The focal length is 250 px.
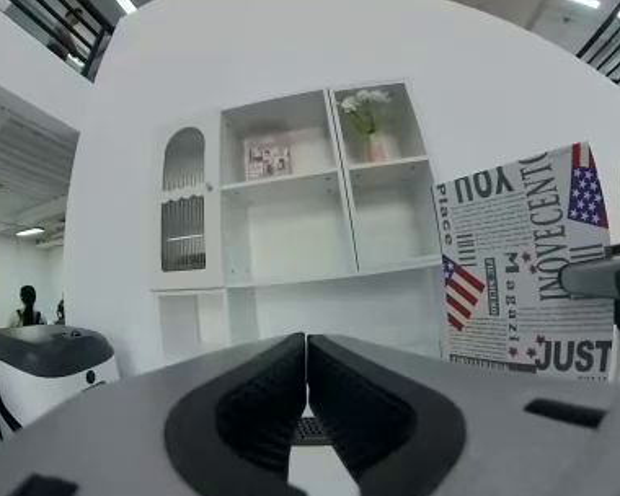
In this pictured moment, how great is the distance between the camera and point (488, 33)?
35.57 inches

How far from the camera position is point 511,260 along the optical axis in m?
0.205

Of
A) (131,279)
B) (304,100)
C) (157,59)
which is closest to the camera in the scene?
(304,100)

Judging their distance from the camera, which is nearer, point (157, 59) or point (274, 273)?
point (274, 273)

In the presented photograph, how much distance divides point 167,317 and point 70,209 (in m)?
1.175

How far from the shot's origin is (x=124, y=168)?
111.2 centimetres

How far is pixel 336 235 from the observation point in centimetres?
94.5

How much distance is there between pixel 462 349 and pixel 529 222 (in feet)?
0.494

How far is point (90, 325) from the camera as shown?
107.3 centimetres

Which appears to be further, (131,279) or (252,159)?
(131,279)

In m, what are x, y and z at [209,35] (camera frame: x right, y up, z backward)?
(-0.630, 1.327, -1.136)

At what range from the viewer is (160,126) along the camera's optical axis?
2.648 ft

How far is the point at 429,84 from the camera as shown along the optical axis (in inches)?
36.74

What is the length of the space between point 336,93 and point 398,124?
284mm

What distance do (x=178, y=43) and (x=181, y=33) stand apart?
0.108 m

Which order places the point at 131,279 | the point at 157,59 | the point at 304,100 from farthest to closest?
the point at 157,59, the point at 131,279, the point at 304,100

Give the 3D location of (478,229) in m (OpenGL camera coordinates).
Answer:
(0.175, 0.016, -0.229)

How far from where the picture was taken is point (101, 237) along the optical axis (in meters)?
1.100

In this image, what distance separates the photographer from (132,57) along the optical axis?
1.224m

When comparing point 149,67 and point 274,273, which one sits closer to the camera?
point 274,273

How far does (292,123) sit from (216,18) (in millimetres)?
1157

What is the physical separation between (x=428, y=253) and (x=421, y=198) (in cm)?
20.5

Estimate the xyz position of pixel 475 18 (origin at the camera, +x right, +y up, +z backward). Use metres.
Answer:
(1.005, 1.307, -0.921)
